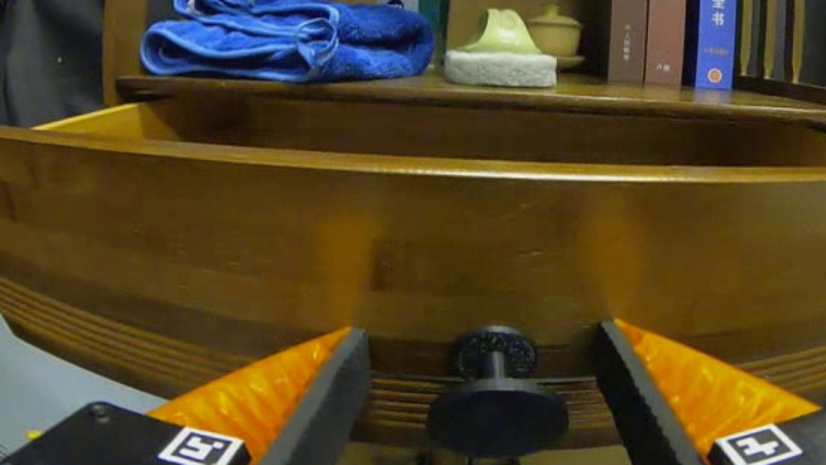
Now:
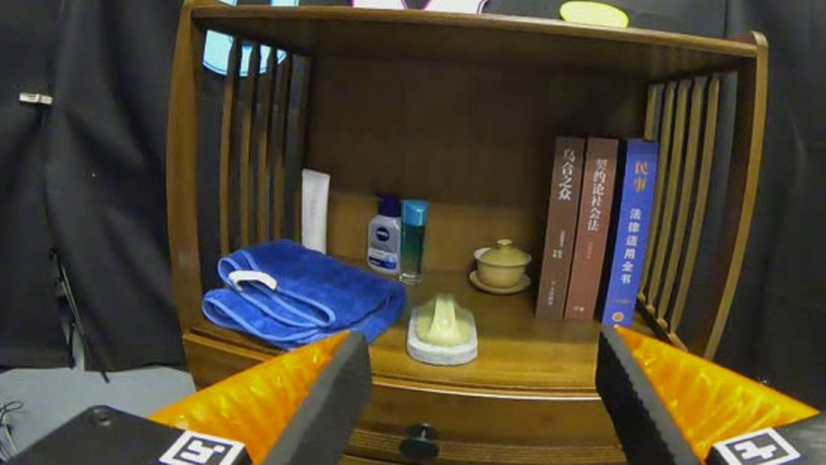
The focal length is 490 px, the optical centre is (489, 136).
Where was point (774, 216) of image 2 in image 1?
[822, 48]
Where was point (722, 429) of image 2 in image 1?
on the gripper
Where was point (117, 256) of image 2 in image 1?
hidden
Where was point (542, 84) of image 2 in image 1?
out of view
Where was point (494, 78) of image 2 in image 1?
out of view
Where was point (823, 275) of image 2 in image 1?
out of view
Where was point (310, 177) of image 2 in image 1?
out of view
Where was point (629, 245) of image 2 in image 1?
out of view
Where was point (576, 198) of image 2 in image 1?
out of view
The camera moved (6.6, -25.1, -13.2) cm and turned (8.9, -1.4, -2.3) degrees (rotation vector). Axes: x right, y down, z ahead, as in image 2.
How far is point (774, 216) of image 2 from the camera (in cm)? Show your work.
Match in image 1: (822, 48)
Lens distortion: too large to triangulate
Depth by eye ≈ 94.2 cm
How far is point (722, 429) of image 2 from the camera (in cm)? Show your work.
Match in image 1: it moves with the camera, so can't triangulate
Depth by eye ≈ 7.5 cm
